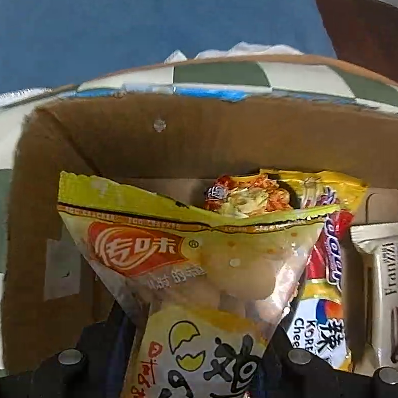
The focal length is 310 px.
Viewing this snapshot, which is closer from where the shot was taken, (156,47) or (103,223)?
(103,223)

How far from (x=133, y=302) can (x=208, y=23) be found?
2.367ft

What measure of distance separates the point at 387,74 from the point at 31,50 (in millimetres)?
1516

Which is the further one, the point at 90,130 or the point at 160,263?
the point at 90,130

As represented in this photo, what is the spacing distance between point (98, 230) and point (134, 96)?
50 mm

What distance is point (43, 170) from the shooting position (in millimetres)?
119

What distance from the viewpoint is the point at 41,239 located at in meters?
0.121

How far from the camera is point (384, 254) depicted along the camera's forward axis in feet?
0.589

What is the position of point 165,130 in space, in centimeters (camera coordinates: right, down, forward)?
(-1.4, -2.9, 13.0)

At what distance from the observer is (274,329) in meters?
0.081

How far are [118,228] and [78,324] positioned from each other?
99 millimetres

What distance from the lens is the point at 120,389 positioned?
76 millimetres

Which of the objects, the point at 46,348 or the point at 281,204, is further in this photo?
the point at 281,204

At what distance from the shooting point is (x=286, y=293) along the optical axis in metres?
0.084

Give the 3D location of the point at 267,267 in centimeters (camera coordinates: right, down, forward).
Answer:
(1.9, 1.9, 8.5)

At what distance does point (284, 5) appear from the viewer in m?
0.692

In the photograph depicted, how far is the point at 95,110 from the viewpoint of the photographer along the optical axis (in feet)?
0.365

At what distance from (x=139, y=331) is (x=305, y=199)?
0.409 feet

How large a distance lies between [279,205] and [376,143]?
65 millimetres

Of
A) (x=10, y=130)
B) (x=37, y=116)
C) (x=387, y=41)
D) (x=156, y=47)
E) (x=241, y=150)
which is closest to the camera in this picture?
(x=37, y=116)

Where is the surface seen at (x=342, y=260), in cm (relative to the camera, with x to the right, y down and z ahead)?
(9.7, 4.0, 18.9)

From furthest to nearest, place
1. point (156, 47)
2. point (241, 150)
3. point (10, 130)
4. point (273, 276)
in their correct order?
point (156, 47)
point (10, 130)
point (241, 150)
point (273, 276)

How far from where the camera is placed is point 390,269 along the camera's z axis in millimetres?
178
